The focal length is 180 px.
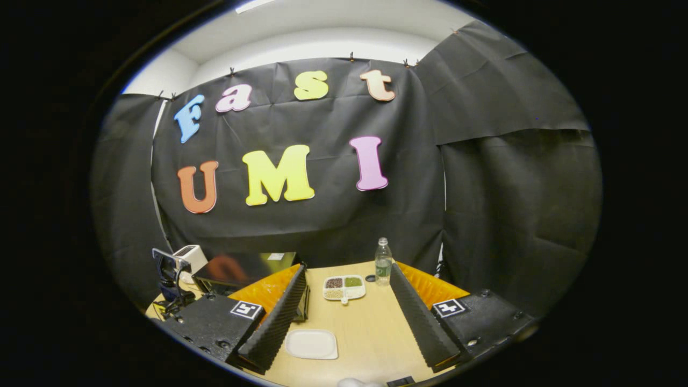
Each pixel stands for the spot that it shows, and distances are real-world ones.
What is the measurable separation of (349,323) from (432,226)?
2.484 feet

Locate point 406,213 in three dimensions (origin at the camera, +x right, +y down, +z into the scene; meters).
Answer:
(0.332, 0.102, 0.884)

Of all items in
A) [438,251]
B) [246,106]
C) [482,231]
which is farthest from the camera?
[438,251]

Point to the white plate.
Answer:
(312, 344)

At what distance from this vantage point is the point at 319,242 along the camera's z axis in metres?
0.82

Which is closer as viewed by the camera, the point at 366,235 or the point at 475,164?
the point at 475,164

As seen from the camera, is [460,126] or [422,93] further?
[422,93]

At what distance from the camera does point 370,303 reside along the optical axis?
48.2cm

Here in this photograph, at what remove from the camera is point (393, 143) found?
84.5 cm

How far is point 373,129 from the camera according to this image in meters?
0.84

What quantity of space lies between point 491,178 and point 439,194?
0.37 metres

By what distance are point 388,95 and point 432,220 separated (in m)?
0.88

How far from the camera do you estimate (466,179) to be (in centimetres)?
69.5

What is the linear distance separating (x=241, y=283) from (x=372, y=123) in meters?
0.97

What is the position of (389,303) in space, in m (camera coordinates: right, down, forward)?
(0.154, 0.415, 0.469)

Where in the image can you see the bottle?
(382, 262)

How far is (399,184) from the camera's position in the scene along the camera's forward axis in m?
0.88

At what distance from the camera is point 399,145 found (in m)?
0.86

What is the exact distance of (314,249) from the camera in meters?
0.82
